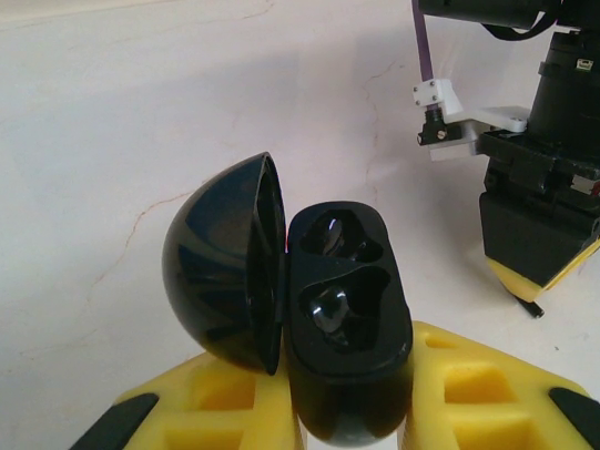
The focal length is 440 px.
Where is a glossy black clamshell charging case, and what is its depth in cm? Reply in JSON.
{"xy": [233, 284], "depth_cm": 6.5}
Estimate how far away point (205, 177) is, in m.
0.307
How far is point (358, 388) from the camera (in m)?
0.062
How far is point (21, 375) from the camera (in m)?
0.201
